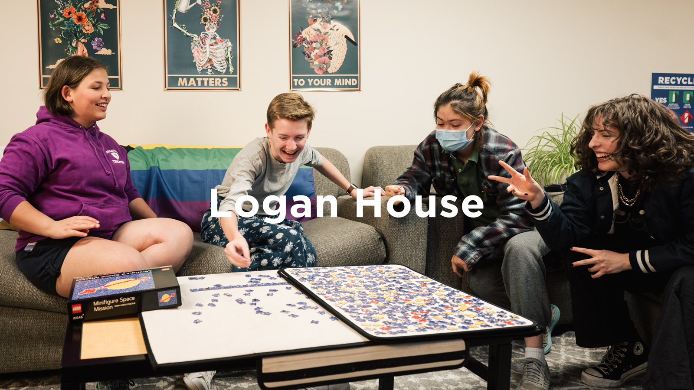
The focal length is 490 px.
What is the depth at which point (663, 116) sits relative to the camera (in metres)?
1.65

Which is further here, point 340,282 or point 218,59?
point 218,59

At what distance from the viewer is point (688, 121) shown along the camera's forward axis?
3469 millimetres

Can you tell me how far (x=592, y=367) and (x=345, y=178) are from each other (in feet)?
4.34

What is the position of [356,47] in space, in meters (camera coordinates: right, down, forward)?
(0.06, -0.90, 2.97)

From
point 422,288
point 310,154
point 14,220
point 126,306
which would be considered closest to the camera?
point 126,306

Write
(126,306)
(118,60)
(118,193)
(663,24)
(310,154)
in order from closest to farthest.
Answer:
1. (126,306)
2. (118,193)
3. (310,154)
4. (118,60)
5. (663,24)

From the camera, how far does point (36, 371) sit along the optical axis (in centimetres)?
177

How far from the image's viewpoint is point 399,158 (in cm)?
283

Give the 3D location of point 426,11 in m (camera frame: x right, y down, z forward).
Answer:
(0.50, -1.15, 3.05)

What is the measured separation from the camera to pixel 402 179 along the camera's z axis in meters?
2.30

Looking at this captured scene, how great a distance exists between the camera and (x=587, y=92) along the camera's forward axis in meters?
3.32

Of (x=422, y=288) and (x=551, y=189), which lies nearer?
(x=422, y=288)

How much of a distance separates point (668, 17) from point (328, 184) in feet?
8.80

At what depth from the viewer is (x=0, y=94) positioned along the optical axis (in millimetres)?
2609

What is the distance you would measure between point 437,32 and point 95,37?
2.01 m

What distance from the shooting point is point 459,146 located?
2.04 metres

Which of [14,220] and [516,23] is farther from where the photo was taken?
[516,23]

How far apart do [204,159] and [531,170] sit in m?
1.99

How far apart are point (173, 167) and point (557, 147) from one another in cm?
226

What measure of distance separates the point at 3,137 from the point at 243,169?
1.62 meters

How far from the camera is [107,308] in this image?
1.00 m

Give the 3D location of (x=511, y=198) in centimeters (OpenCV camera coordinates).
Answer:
(67, 1, 198)
